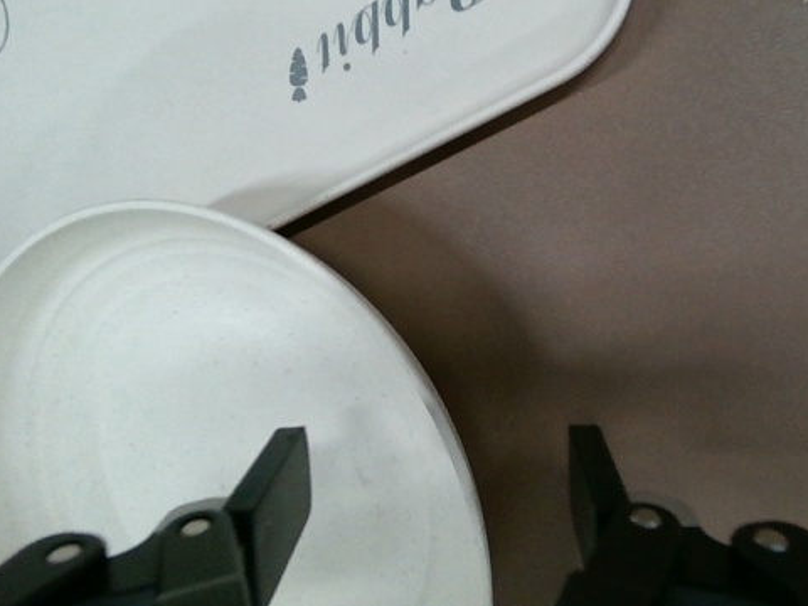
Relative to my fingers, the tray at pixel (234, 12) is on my left.
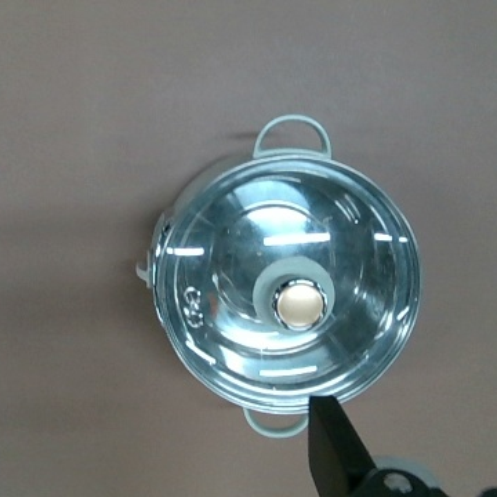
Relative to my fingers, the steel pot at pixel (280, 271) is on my right.
